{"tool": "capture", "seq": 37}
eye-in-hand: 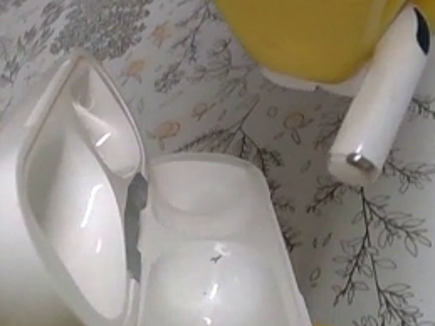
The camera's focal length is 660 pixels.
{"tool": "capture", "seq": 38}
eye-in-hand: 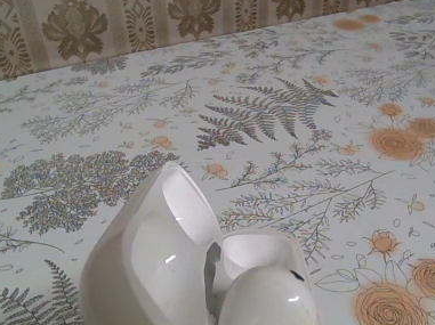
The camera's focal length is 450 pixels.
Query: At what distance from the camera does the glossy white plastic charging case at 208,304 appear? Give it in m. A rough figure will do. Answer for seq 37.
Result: 0.07
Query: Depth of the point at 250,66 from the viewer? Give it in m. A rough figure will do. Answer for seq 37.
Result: 0.32
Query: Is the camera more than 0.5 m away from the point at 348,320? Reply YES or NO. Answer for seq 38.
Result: NO
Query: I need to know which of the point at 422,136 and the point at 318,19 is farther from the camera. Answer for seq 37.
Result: point at 422,136
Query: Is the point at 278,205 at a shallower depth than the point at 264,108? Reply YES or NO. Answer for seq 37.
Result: YES
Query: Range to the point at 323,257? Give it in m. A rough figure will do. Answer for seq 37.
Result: 0.23
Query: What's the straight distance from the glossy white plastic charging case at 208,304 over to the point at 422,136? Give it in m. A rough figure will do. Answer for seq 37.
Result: 0.19
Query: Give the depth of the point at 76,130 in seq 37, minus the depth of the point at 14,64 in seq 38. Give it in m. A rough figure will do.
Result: -0.42
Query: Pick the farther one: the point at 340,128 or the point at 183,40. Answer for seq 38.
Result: point at 183,40
